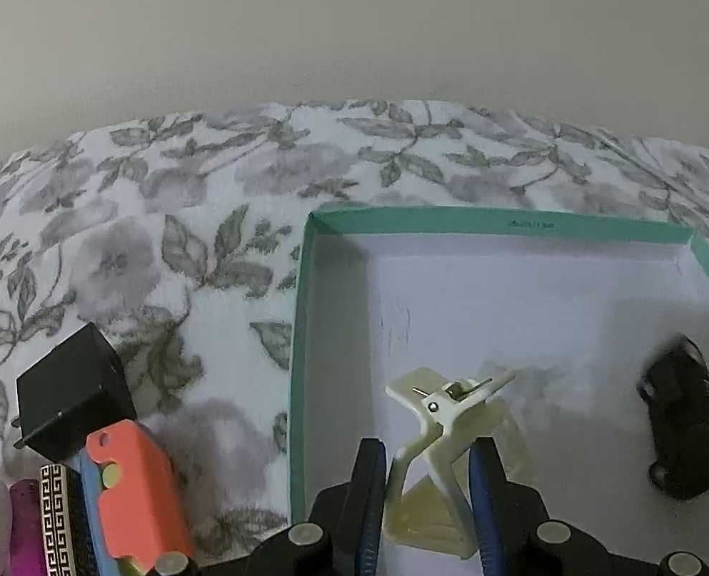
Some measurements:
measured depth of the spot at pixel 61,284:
22.7 centimetres
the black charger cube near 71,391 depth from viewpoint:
15.1 centimetres
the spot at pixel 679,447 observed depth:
13.1 centimetres
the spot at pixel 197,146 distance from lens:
31.3 centimetres
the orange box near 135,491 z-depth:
13.2 centimetres
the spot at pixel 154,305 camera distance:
21.3 centimetres
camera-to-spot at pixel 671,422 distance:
14.3 centimetres
